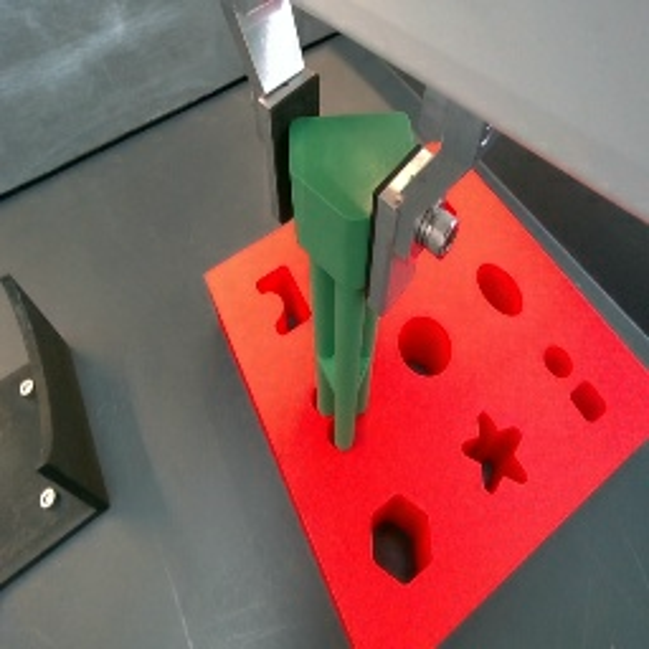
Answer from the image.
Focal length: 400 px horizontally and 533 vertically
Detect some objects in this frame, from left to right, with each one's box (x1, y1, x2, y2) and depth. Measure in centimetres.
1. black plastic bracket: [0, 276, 109, 588], 27.5 cm
2. red shape sorting board: [205, 172, 649, 649], 24.7 cm

